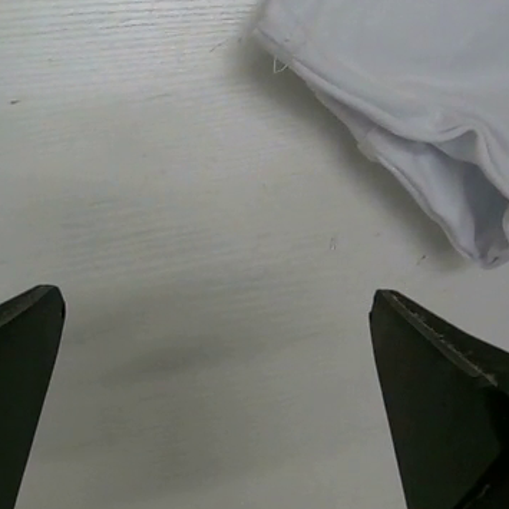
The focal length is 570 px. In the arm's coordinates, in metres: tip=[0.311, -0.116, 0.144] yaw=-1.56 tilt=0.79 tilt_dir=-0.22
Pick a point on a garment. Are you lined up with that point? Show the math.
Garment: pixel (472, 27)
Where the gripper would land if lowered vertically: (166, 239)
Gap right in the picture ≈ 0.150 m
Gap up in the picture ≈ 0.104 m
Picture right, in the arm's axes = (cos(yaw), sin(yaw)) = (cos(-1.56), sin(-1.56)) = (0.011, -1.000)
Picture up, in the arm's axes = (-sin(yaw), cos(yaw)) = (1.000, 0.011)
Move = gap right × picture right + gap up × picture up = 0.150 × (0.011, -1.000) + 0.104 × (1.000, 0.011) = (0.106, -0.149) m
New position = tip + move = (0.311, -0.116) + (0.106, -0.149) = (0.417, -0.265) m
Length of the move = √(0.106² + (-0.149)²) = 0.183 m
Lined up (within 0.02 m)? 0.183 ≥ 0.02, so no
